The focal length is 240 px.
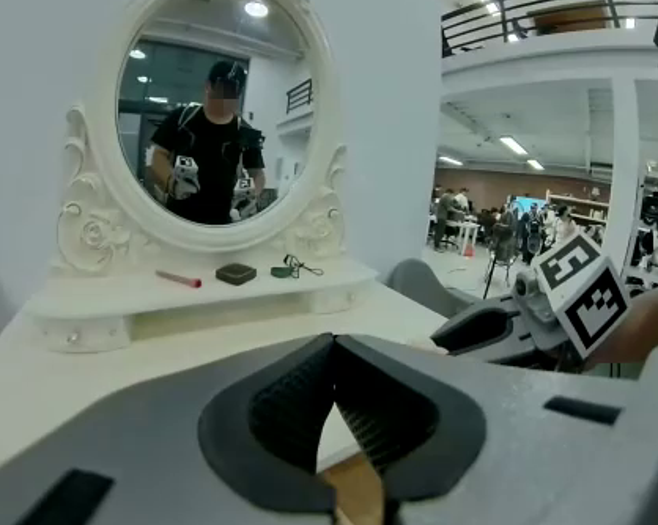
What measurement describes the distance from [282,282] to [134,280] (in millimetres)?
306

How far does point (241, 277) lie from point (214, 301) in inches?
3.04

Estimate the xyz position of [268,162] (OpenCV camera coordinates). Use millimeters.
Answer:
(-146, -236, 522)

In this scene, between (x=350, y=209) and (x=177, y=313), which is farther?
(x=350, y=209)

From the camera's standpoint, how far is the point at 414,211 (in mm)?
889

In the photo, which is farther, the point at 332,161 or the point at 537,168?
the point at 537,168

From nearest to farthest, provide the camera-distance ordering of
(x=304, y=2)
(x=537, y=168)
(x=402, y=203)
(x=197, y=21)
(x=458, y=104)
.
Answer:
(x=197, y=21)
(x=304, y=2)
(x=402, y=203)
(x=458, y=104)
(x=537, y=168)

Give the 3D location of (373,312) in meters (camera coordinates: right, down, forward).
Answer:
(0.116, 0.130, 0.617)

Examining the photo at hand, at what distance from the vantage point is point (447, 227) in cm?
523.3

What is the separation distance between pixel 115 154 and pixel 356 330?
23.97 inches

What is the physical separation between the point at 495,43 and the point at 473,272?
3.491 m

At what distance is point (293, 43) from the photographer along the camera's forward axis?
16.82 inches

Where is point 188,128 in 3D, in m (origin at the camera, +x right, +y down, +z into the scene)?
(-0.299, -0.272, 0.401)

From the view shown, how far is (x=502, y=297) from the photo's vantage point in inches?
9.71

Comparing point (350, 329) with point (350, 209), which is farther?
point (350, 209)

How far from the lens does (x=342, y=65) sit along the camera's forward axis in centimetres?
49.2

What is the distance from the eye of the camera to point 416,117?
73.2 cm

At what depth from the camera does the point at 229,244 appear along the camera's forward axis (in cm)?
49.6

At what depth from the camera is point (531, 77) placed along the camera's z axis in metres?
1.473

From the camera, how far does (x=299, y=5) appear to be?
361 mm

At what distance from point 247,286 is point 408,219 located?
65.5 cm

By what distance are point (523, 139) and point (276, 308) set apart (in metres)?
5.133

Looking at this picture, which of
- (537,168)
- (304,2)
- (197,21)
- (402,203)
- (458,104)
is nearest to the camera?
(197,21)
